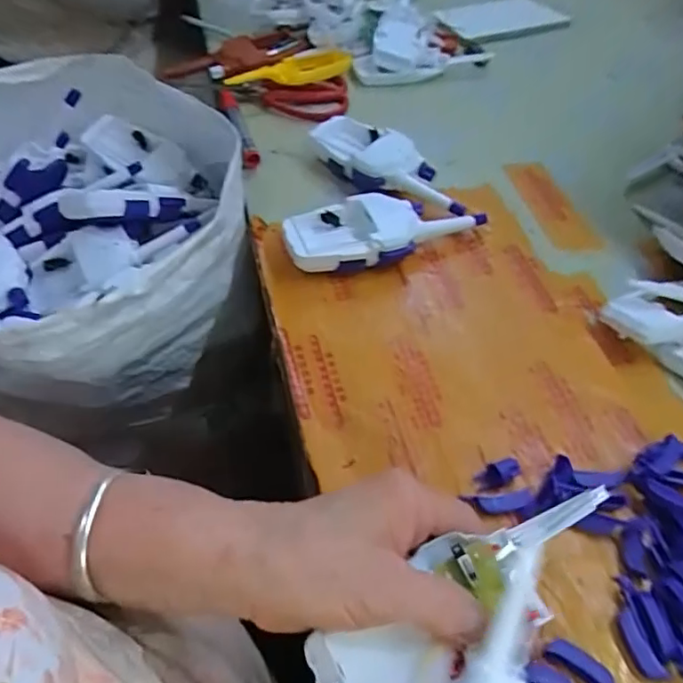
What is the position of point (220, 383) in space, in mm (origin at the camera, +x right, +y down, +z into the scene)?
(-123, 43, 569)

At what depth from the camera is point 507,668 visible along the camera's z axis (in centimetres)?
22.5

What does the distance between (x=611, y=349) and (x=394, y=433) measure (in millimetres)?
177

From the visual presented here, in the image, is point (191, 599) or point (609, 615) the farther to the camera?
point (609, 615)

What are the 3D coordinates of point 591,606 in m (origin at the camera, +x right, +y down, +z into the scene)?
(0.132, 0.140, 0.296)

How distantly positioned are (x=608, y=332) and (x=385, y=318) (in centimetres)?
16.4

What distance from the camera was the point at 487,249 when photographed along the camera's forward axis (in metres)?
0.480

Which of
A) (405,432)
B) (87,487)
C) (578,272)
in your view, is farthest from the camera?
(578,272)

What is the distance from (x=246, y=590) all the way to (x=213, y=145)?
1.442 ft

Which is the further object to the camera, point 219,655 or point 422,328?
point 422,328

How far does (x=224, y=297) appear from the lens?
0.481 m

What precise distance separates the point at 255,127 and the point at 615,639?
54.5 cm

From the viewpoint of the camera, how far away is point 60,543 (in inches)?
9.99

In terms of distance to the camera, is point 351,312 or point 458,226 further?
point 458,226

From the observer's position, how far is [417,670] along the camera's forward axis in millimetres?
242

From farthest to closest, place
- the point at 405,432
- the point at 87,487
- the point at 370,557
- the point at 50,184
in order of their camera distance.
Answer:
the point at 50,184, the point at 405,432, the point at 87,487, the point at 370,557

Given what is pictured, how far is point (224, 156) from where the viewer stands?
0.552 m

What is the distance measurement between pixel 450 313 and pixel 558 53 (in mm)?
501

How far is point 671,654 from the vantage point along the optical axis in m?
0.270

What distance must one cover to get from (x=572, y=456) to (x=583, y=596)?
86 mm

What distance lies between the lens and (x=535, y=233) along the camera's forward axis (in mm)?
480

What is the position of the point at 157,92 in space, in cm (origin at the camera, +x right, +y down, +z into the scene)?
(-17.5, -23.6, 53.5)

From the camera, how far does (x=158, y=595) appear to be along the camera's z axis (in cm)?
25.5
